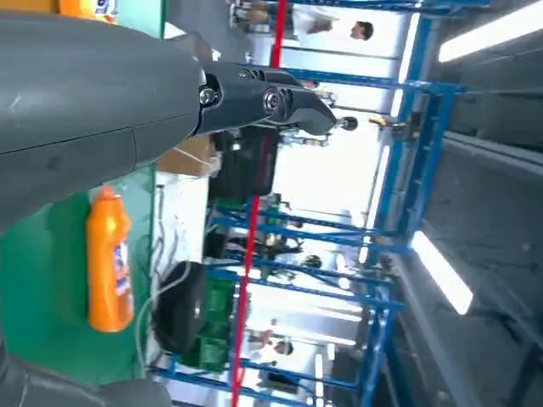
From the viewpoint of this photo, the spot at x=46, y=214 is 19.8 inches away.
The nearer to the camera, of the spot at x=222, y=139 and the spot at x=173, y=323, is the spot at x=222, y=139.
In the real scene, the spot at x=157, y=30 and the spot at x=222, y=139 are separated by 10.6 inches, point to point.
